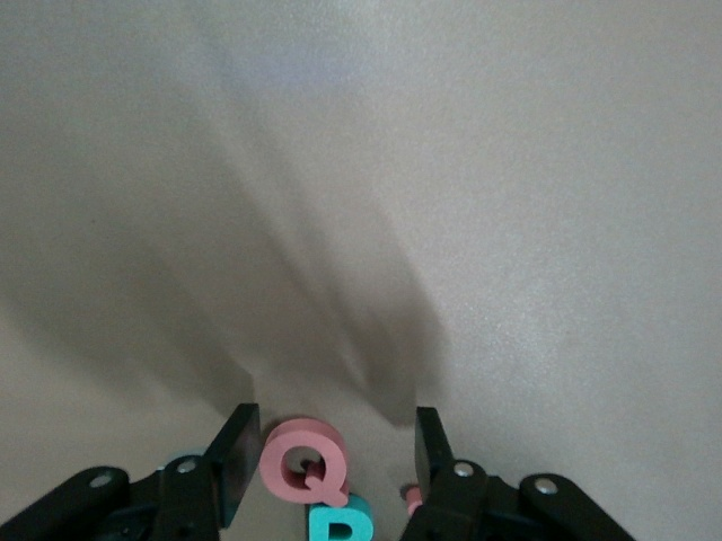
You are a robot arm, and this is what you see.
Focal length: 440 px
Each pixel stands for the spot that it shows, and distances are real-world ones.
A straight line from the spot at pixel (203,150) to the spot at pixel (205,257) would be 4 centimetres long.
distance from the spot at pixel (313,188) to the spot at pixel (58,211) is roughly 9 centimetres
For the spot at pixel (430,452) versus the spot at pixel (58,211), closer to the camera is the spot at pixel (430,452).
